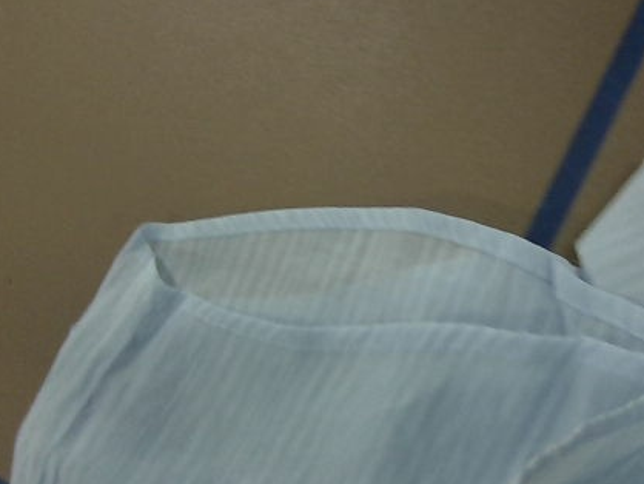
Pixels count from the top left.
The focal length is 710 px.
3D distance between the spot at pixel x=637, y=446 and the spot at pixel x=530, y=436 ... 3 cm
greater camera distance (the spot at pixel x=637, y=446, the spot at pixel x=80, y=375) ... the spot at pixel x=80, y=375
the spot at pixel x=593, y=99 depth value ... 24 cm
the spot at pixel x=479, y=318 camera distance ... 24 cm
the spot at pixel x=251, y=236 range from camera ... 27 cm
